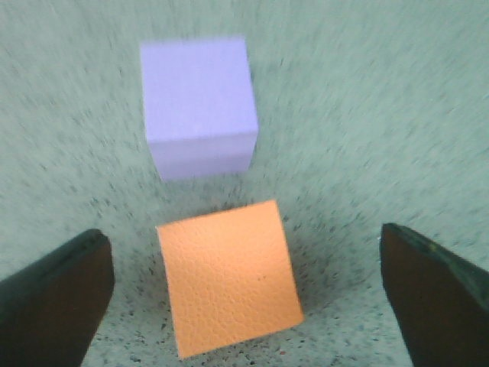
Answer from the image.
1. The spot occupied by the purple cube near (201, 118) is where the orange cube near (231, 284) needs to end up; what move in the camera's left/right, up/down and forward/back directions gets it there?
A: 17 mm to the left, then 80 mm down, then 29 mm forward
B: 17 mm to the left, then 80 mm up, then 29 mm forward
B
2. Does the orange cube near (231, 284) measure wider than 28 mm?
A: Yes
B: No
A
